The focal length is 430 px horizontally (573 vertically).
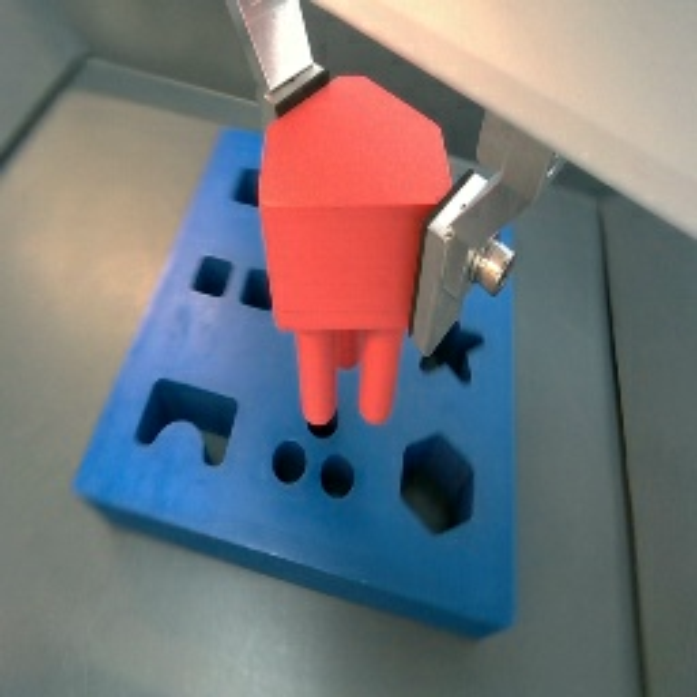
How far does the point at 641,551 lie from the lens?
0.853 feet

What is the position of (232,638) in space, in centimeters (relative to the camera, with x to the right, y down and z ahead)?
(-6.0, 12.2, 23.5)

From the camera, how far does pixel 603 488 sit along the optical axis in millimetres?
285

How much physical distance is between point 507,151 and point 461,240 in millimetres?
18

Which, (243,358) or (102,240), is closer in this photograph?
(243,358)

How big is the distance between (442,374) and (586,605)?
5.38 inches

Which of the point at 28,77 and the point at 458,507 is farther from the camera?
the point at 28,77

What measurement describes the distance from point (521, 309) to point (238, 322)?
8.85 inches

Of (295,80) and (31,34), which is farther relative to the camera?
(31,34)

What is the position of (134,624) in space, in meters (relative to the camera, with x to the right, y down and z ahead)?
(-0.115, 0.116, 0.235)

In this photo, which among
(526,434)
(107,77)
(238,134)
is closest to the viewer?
(526,434)

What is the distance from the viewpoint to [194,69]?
42.6 cm

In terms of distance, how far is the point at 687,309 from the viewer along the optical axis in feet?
0.943

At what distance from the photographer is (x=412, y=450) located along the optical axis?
0.244 metres

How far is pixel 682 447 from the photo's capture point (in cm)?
26.0

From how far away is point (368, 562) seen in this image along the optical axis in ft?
0.689

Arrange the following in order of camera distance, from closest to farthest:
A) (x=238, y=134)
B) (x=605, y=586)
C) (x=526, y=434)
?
(x=605, y=586) < (x=526, y=434) < (x=238, y=134)

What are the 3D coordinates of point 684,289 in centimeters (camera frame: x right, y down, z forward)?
(23.9, -3.0, 29.3)

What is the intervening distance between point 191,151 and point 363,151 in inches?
12.70

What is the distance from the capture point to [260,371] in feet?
0.815

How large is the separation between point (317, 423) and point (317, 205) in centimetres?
8.8

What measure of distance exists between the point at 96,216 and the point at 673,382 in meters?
0.444

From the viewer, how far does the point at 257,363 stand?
251mm
